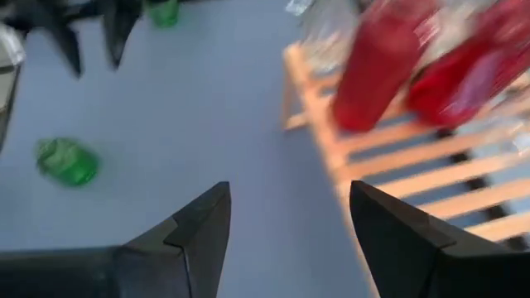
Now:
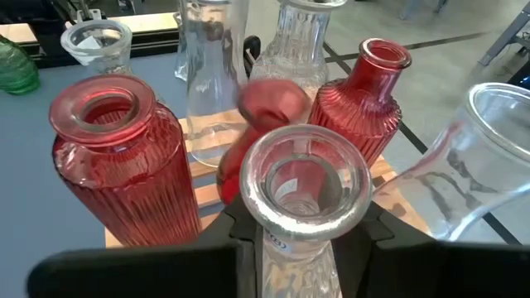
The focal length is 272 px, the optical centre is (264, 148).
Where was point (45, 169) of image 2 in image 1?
[202, 84]
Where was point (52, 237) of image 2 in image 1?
[220, 134]
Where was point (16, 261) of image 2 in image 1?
[200, 147]
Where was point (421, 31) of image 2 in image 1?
out of view
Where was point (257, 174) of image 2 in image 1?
moved
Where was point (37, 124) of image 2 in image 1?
[188, 49]
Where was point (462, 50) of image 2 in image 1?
out of view
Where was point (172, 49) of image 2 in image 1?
out of view
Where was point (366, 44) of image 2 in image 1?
out of view
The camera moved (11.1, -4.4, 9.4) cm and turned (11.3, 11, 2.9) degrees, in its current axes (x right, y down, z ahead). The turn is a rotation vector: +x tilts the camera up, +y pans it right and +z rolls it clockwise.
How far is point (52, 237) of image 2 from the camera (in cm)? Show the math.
Match in image 1: (220, 134)
Lens distortion: small
Corrected for the turn = (220, 134) rotated by (-11.3, -11, -2.9) degrees = (164, 193)
Disparity in x = 164 - 52 = 112 px
Pixels from centre = 164 - 264 = -100 px
Depth = (focal length * move right - pixels from centre * move ahead) / disparity = (272 * 11.1 - (-100) * 9.4) / 112 = (3019.2 - (-940)) / 112 = 3959.2 / 112 = 35.4 cm
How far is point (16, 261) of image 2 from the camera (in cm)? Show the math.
Match in image 1: (200, 147)
Lens distortion: small
Corrected for the turn = (200, 147) rotated by (-11.3, -11, -2.9) degrees = (141, 208)
Disparity in x = 141 - 16 = 125 px
Pixels from centre = 141 - 264 = -123 px
Depth = (focal length * move right - pixels from centre * move ahead) / disparity = (272 * 11.1 - (-123) * 9.4) / 125 = (3019.2 - (-1156.2)) / 125 = 4175.4 / 125 = 33.4 cm
